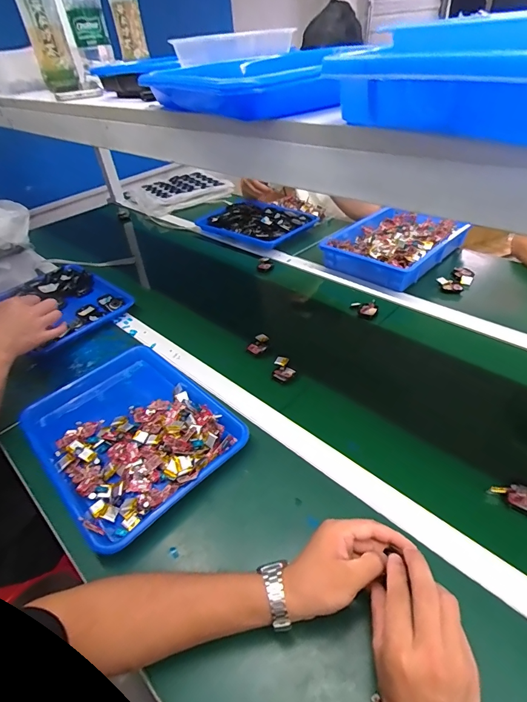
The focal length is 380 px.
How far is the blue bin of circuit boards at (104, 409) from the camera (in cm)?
62.0
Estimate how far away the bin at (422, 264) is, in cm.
98.9
